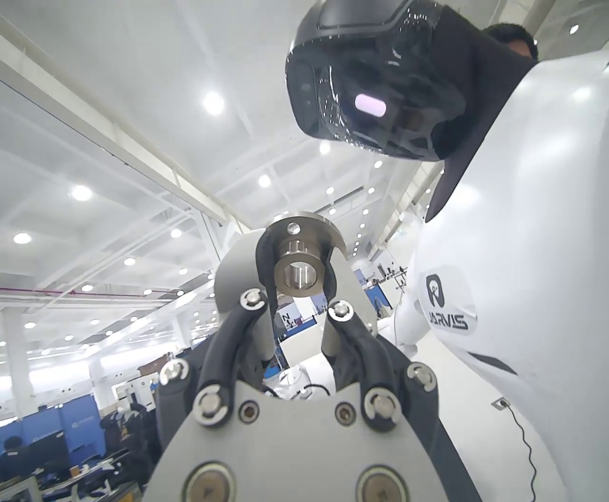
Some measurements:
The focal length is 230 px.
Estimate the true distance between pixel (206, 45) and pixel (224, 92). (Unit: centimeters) Looks like 86.6 centimeters.
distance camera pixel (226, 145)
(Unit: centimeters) It's about 548.9 centimeters away.
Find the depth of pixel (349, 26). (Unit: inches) Approximately 8.3 inches.
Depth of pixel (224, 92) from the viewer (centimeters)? I'd say 450.0 centimeters.
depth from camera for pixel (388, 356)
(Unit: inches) I'd say 2.9 inches.
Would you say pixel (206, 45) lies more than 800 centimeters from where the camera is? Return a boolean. false
